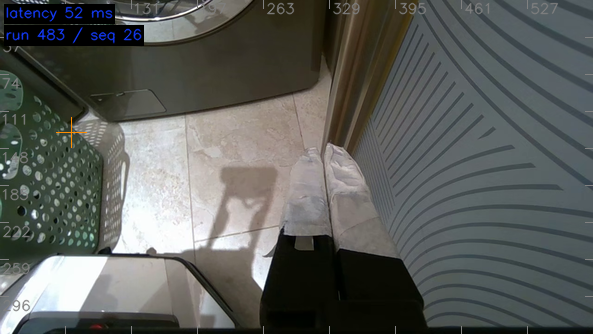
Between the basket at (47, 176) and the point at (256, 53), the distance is 53 cm.
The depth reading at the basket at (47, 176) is 62 cm.
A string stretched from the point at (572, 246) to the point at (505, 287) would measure 7 cm.
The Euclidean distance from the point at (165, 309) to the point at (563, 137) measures 55 cm.
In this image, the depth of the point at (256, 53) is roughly 74 cm.
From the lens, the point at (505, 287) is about 19 cm away.
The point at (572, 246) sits 14 cm from the camera.
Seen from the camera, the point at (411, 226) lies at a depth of 32 cm.
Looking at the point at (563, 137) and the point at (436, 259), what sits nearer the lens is the point at (563, 137).
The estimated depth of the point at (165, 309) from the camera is 49 cm.
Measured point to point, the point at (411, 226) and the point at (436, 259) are 5 cm apart.
